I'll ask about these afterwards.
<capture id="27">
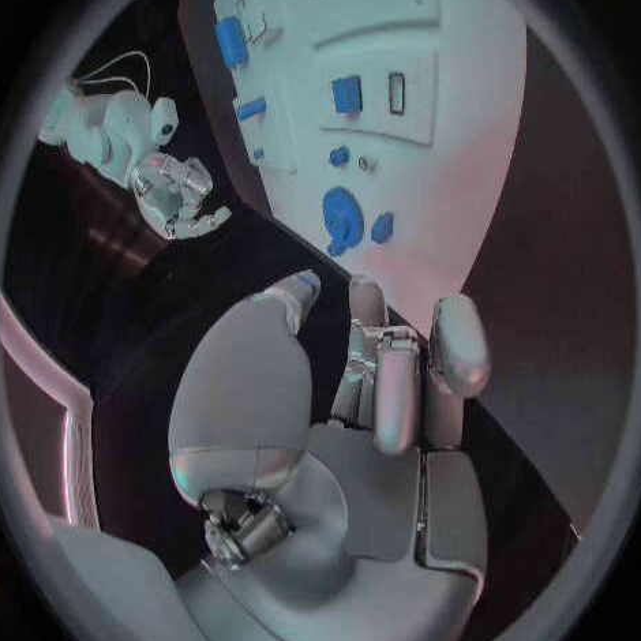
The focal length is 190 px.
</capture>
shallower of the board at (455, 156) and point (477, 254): the board at (455, 156)
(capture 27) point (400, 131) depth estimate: 10.8 cm
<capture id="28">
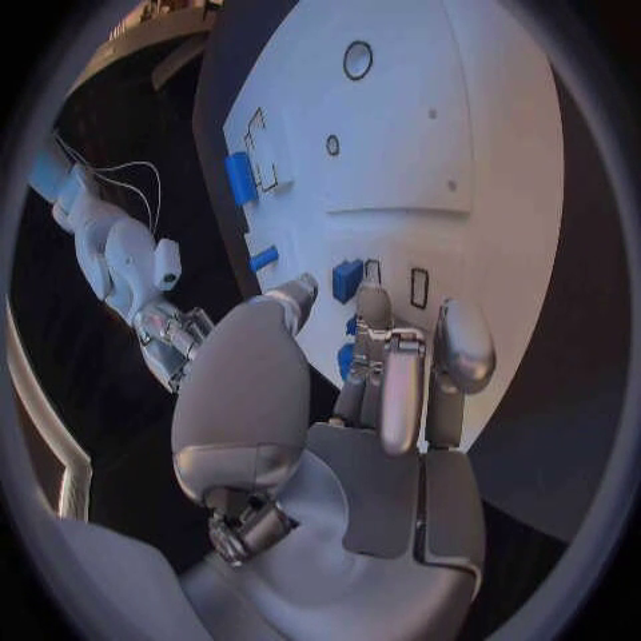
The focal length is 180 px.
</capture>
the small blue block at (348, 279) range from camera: 12.1 cm
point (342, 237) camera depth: 13.4 cm
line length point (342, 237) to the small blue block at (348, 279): 3.2 cm
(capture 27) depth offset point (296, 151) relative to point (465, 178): 12.5 cm
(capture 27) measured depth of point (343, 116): 13.4 cm
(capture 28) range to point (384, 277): 12.1 cm
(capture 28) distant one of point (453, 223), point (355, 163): point (355, 163)
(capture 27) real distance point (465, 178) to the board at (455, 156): 1.5 cm
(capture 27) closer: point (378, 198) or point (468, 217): point (468, 217)
